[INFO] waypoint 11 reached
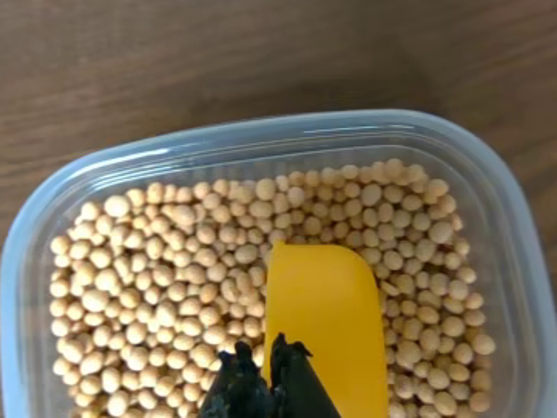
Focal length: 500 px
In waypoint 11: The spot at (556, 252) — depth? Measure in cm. I'd estimate 21.9 cm.
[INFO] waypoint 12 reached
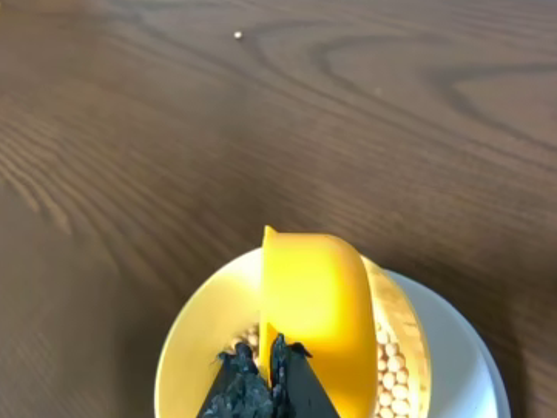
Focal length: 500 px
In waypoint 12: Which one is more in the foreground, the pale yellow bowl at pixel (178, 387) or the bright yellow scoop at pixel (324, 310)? Pretty sure it's the bright yellow scoop.
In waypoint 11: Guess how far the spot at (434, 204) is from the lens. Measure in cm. About 17.0 cm from the camera.
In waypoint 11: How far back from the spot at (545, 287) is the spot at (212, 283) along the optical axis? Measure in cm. Depth difference is 2.3 cm.
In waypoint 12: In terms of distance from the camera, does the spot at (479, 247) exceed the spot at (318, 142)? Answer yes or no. no
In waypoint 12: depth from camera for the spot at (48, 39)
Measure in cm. The spot at (48, 39) sits about 63.1 cm away.
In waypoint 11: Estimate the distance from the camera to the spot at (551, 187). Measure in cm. It's 22.5 cm away.
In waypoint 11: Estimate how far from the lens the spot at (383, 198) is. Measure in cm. 17.5 cm from the camera.
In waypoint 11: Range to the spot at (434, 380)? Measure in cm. Roughly 16.0 cm.
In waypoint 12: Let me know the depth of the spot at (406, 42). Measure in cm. 40.6 cm from the camera.
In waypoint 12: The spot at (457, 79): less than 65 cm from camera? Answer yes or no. yes
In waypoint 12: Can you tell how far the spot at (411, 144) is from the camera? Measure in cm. Roughly 35.0 cm.
